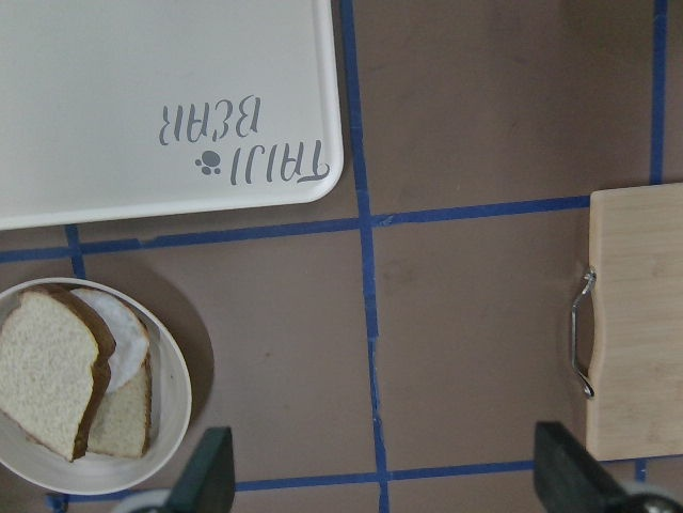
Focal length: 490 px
The spot at pixel <172, 44> sits thirty-eight centimetres from the camera.
The depth of the spot at pixel <662, 297> is forty-one centimetres.
From the viewpoint of this photo, the spot at pixel <615, 358> is forty-two centimetres away.
The camera sees the spot at pixel <219, 235> at a depth of forty-one centimetres.
